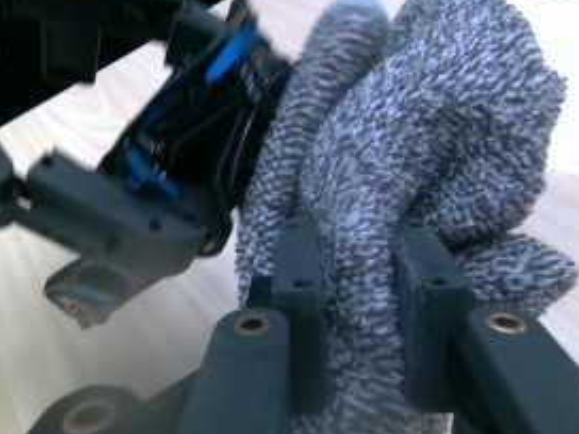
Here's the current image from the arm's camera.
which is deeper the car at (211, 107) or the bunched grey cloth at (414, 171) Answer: The car.
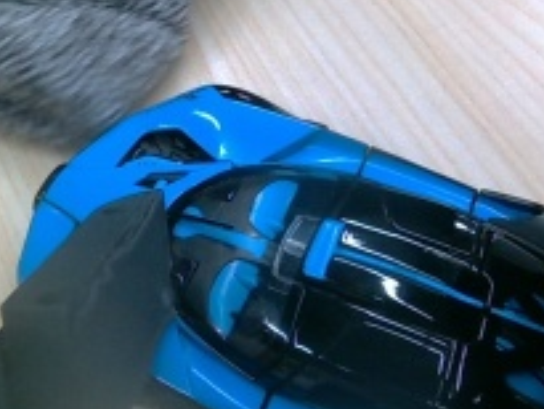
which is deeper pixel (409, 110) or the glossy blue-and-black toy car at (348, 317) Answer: Pixel (409, 110).
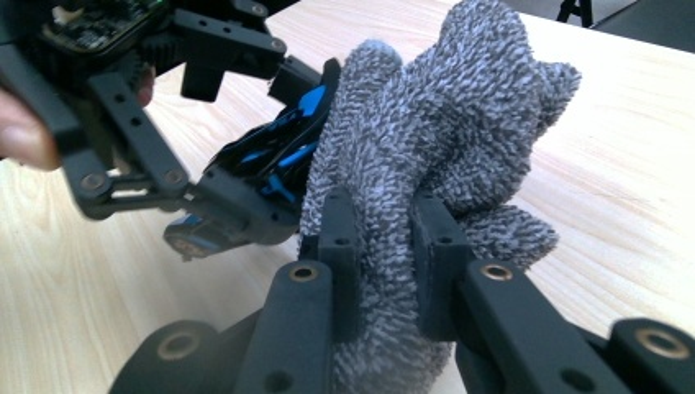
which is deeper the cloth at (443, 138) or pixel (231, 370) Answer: The cloth at (443, 138).
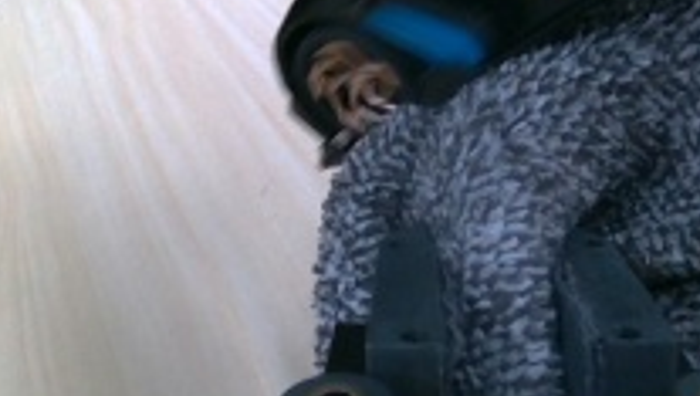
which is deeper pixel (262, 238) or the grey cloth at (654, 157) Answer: Pixel (262, 238).
